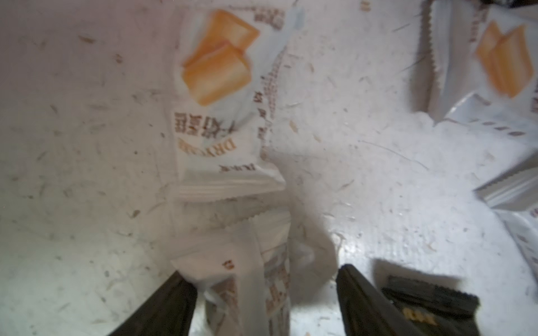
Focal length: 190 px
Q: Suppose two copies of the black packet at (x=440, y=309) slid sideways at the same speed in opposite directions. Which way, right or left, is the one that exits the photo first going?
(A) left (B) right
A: B
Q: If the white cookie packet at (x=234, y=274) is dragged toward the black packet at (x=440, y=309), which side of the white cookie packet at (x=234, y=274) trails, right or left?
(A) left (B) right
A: A
